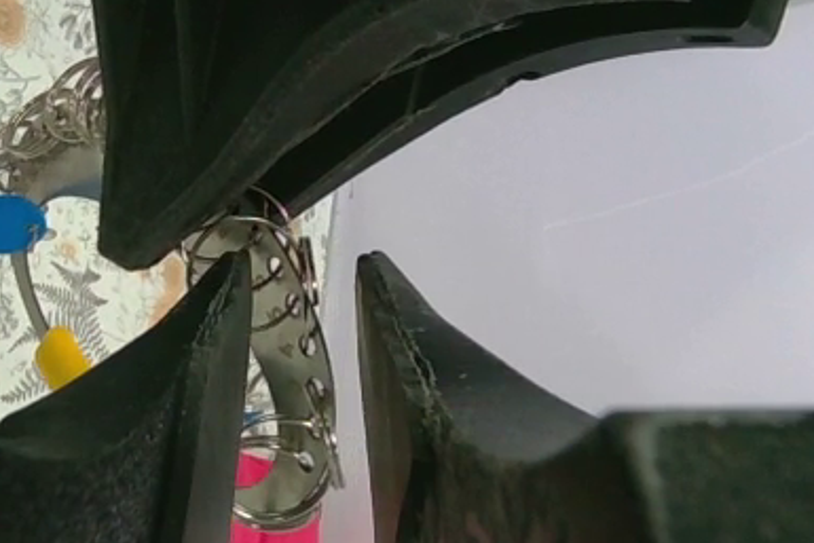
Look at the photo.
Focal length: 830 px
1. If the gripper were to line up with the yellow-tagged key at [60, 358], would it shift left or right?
Left
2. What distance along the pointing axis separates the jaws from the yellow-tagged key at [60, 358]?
2.1 centimetres
